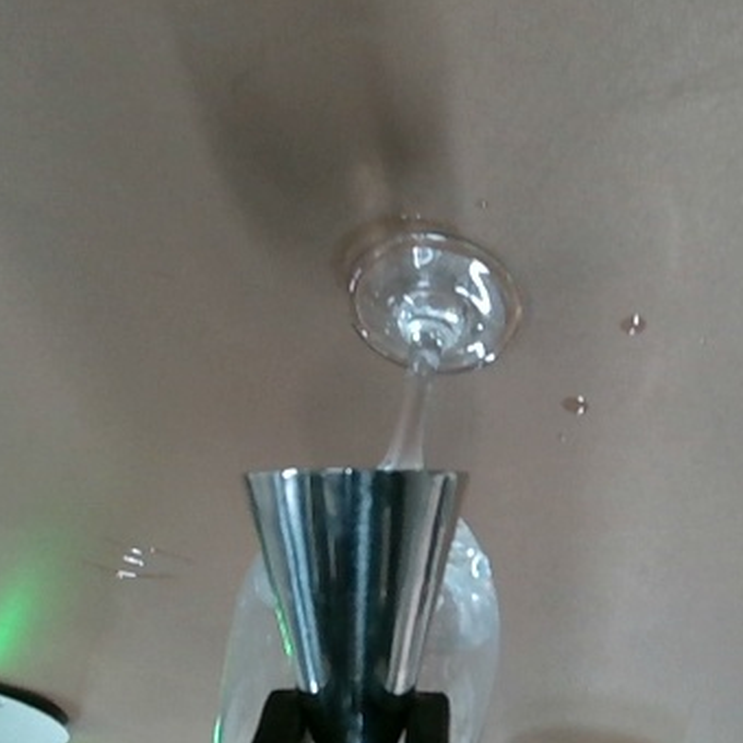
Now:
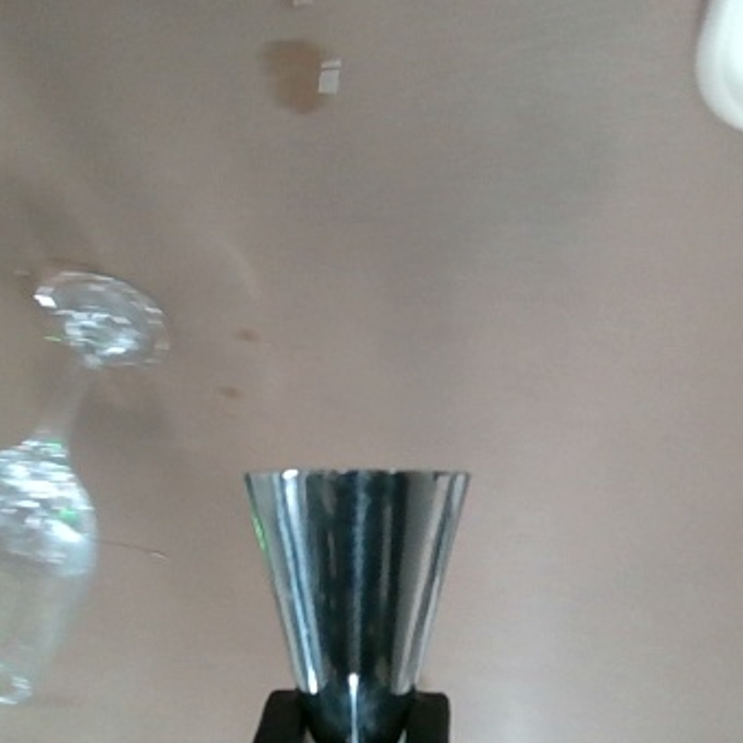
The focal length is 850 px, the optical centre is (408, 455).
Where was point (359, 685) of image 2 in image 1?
moved
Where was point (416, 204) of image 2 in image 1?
out of view
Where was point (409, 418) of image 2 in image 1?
out of view
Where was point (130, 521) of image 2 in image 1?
hidden
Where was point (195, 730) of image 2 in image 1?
out of view
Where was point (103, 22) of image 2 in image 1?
out of view
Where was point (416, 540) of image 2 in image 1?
moved
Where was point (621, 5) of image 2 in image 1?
out of view
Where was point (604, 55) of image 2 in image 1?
out of view
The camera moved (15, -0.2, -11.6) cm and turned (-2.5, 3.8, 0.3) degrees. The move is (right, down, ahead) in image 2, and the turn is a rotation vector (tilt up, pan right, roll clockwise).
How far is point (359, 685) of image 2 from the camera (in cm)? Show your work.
In image 1: it moved, so can't triangulate
Estimated depth: about 13.9 cm
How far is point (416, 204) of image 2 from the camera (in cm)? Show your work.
In image 1: out of view, so can't triangulate
Estimated depth: about 36.5 cm
